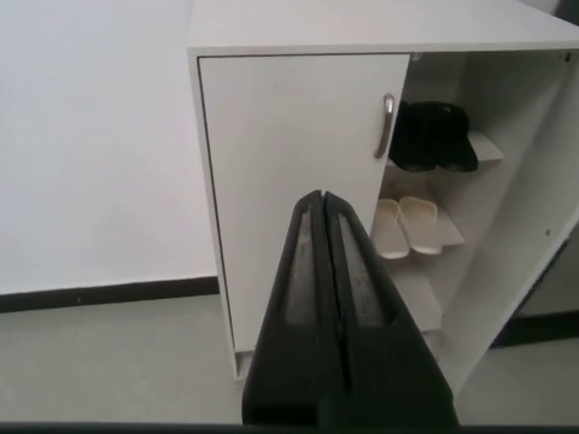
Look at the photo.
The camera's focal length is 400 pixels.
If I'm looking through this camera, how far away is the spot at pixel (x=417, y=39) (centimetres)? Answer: 45.1 cm
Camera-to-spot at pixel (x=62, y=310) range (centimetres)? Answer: 103.9 cm
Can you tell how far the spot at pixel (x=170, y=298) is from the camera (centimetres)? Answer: 107.5 cm
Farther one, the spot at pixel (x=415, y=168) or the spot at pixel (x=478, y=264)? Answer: The spot at pixel (x=478, y=264)
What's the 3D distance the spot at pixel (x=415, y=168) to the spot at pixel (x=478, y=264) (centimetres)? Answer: 28.2 cm
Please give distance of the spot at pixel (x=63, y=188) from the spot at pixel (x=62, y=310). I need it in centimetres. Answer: 40.1 cm
